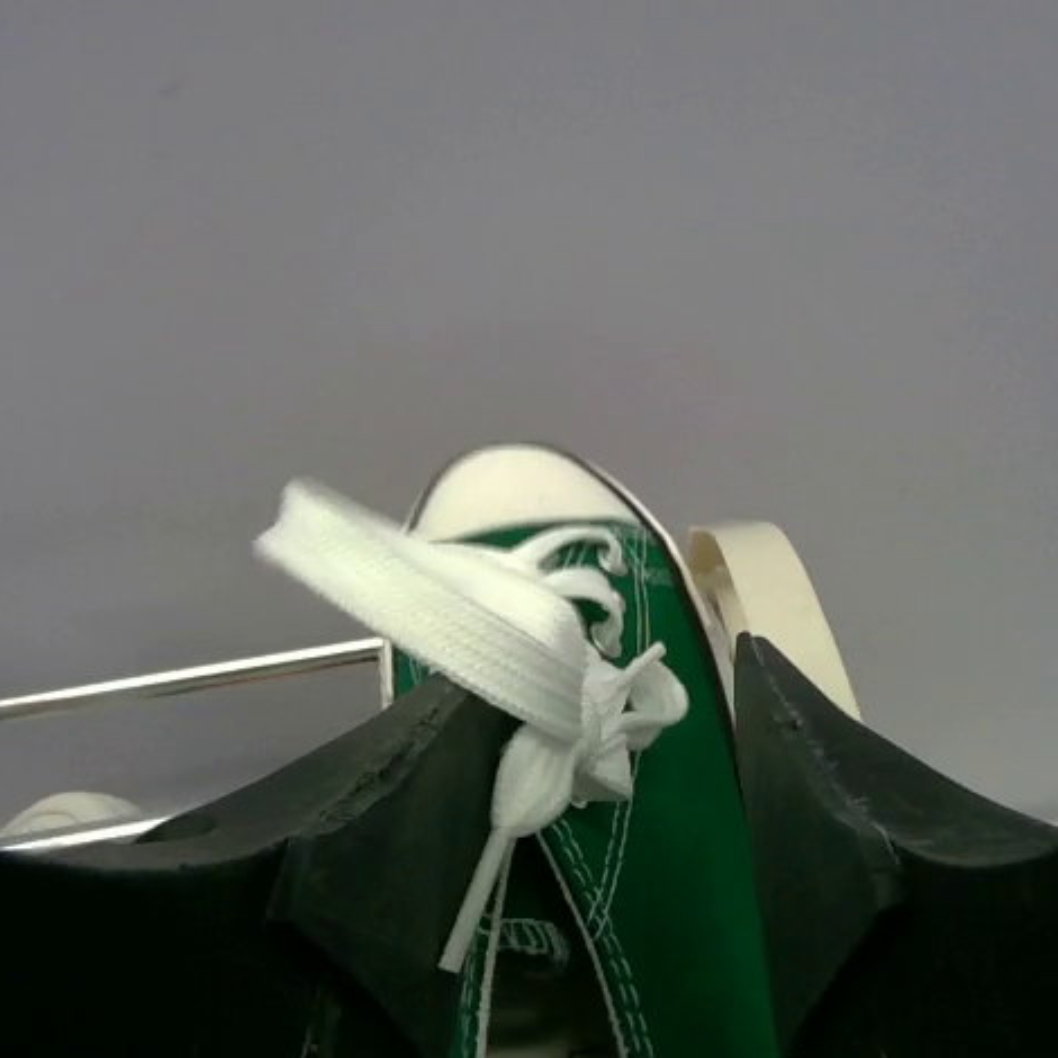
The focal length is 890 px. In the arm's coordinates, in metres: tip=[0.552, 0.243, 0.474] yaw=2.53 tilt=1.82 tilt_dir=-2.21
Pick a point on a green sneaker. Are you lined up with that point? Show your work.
Green sneaker: at (615, 876)
Where the gripper would land if lowered vertically: (624, 696)
Error right in the image: about -0.003 m
Error up in the image: about -0.024 m
Image right, in the arm's axes = (cos(yaw), sin(yaw)) = (cos(2.53), sin(2.53)) = (-0.819, 0.574)
Image up, in the arm's axes = (-sin(yaw), cos(yaw)) = (-0.574, -0.819)
Move = error right * image right + error up * image up = -0.003 * (-0.819, 0.574) + (-0.024) * (-0.574, -0.819) = (0.016, 0.018) m
Goal = tip + move = (0.552, 0.243) + (0.016, 0.018) = (0.568, 0.261) m
Length of the move = sqrt(0.016^2 + 0.018^2) = 0.024 m
Lined up (within 0.02 m)? 0.024 >= 0.02, so no
